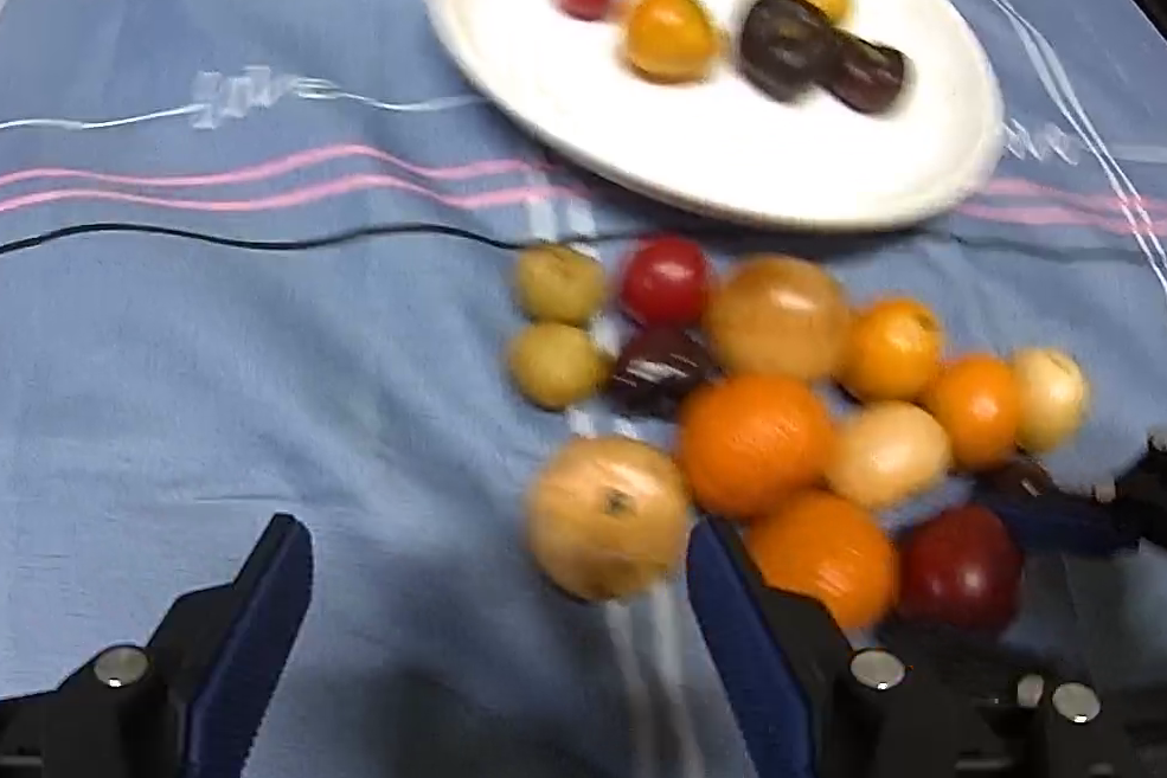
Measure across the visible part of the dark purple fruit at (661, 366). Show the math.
Real size ≈ 3.1 cm
Edges: (622, 410), (692, 332)
Size in the image = √((692 - 622)² + (410 - 332)²) = 105 px
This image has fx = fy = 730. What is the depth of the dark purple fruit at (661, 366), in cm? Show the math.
Distance from the camera = focal length · real size / size in the image = 730 · 3.1 / 105 = 21.6 cm
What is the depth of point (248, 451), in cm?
21.0
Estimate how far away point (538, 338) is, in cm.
21.5
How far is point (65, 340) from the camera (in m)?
0.224
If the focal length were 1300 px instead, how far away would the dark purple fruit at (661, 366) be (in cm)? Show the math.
Distance from the camera = focal length · real size / size in the image = 1300 · 3.1 / 105 = 38.4 cm
